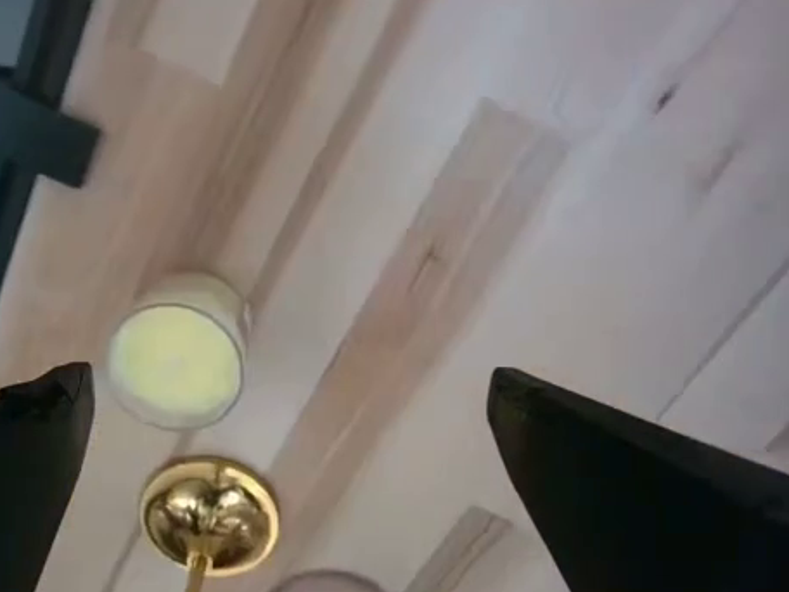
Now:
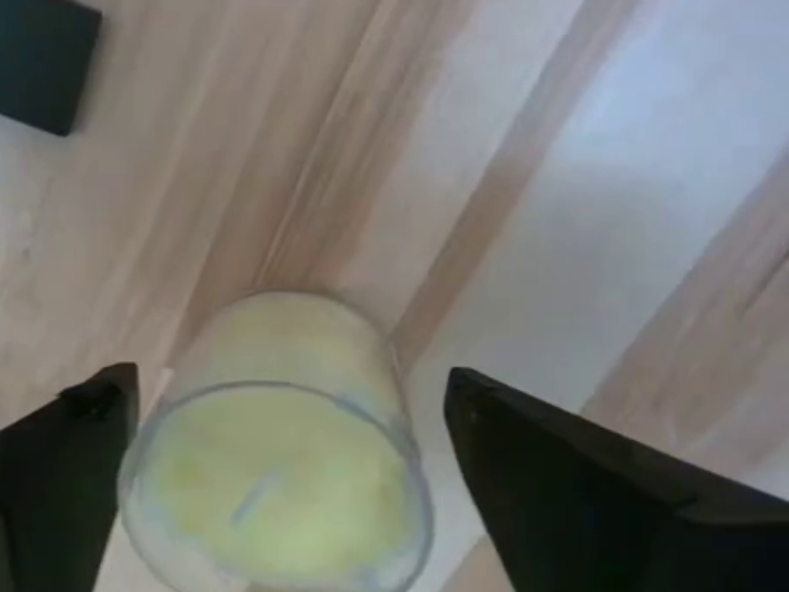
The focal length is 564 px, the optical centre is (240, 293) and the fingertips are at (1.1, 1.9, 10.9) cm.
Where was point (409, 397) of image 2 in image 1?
[250, 341]
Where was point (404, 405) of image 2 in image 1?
[246, 345]
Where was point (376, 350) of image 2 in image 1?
[236, 309]
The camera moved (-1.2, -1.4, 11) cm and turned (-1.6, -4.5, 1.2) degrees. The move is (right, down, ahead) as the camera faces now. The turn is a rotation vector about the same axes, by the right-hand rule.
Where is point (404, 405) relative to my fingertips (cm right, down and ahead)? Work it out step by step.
In image 1: (246, 345)
Lens distortion: small
Without the rotation = (246, 345) rotated by (1.6, 4.5, -1.2) degrees = (291, 329)
Shift in x = 291 - 404 = -113 px
Pixels from centre = 291 - 240 = 51 px
Depth = (focal length * move right - pixels from centre * move ahead) / shift = (564 * (-1.2) - 51 * 11) / (-113) = (-676.8 - 561) / (-113) = -1237.8 / (-113) = 11.0 cm
Right of the camera = (x - centre x) * depth / focal length = (404 - 240) * 11.0 / 564 = 3.2 cm
Down from the camera = (y - centre y) * depth / focal length = (405 - 293) * 11.0 / 564 = 2.2 cm
From the fingertips = (right, down, depth) - fingertips = (3.2, 2.2, 11.0) - (1.1, 1.9, 10.9) = (2.1, 0.3, 0.1) cm
Between the fingers? maybe
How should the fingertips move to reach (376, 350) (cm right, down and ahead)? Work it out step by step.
In image 1: (236, 309)
Lens distortion: small
Without the rotation = (236, 309) rotated by (1.6, 4.5, -1.2) degrees = (281, 293)
Shift in x = 281 - 376 = -95 px
Pixels from centre = 281 - 240 = 41 px
Depth = (focal length * move right - pixels from centre * move ahead) / shift = (564 * (-1.2) - 41 * 11) / (-95) = (-676.8 - 451) / (-95) = -1127.8 / (-95) = 11.9 cm
Right of the camera = (x - centre x) * depth / focal length = (376 - 240) * 11.9 / 564 = 2.9 cm
Down from the camera = (y - centre y) * depth / focal length = (350 - 293) * 11.9 / 564 = 1.2 cm
From the fingertips = (right, down, depth) - fingertips = (2.9, 1.2, 11.9) - (1.1, 1.9, 10.9) = (1.8, -0.7, 1.0) cm
Between the fingers? maybe
